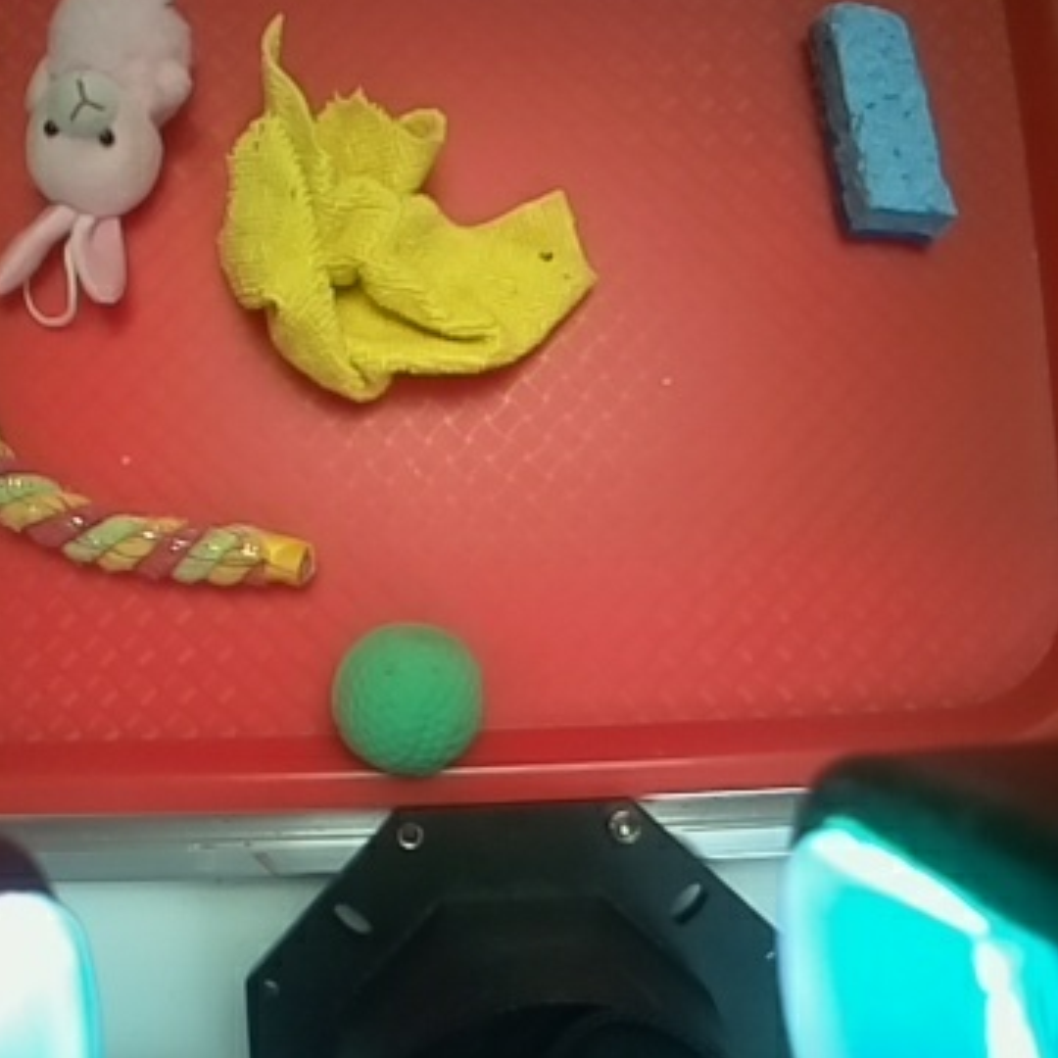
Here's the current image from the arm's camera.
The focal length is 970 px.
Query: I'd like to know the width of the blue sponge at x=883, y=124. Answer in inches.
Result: About 1.3 inches.
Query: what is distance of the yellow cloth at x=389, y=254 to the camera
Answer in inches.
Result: About 10.3 inches.
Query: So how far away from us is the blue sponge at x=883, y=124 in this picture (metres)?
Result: About 0.283 metres.
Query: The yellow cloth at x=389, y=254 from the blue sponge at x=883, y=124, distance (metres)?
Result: About 0.155 metres.
